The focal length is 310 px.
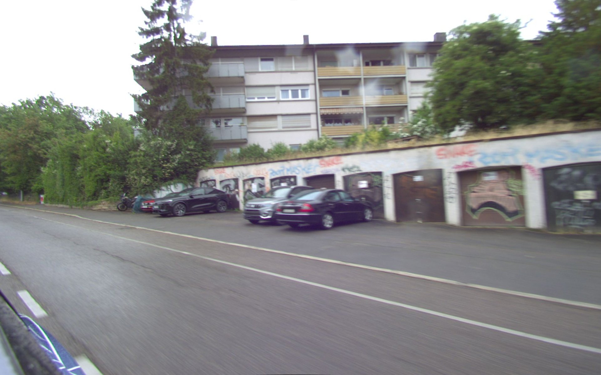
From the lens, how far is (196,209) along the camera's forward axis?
1827cm

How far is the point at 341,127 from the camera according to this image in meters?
31.8

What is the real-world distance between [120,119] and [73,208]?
124 ft

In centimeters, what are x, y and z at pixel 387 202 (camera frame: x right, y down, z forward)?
(402, 69, 1374)

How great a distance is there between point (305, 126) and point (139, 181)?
15.3 metres

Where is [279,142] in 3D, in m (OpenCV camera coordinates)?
(-1.50, -4.01, 29.64)

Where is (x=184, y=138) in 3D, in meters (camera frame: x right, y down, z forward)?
(-8.28, -3.44, 23.20)

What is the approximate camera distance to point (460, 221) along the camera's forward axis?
11.8 metres

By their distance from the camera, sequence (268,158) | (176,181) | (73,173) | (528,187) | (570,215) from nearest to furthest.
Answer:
1. (570,215)
2. (528,187)
3. (176,181)
4. (268,158)
5. (73,173)

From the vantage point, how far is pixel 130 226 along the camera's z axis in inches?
590

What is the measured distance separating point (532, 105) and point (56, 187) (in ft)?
125

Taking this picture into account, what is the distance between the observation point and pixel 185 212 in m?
17.8

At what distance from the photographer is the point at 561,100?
12.4 metres

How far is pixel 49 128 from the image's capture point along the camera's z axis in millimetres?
38622

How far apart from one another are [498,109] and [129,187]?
23792 mm

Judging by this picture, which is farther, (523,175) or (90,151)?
(90,151)

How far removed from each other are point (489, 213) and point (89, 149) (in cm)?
2649

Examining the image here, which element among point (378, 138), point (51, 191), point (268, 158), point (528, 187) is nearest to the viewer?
point (528, 187)

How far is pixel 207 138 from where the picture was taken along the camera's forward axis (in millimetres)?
24160

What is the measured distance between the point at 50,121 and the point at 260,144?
1334 inches

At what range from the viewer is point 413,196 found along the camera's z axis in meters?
13.0

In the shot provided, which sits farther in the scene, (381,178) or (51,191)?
(51,191)

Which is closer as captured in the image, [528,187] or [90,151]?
[528,187]
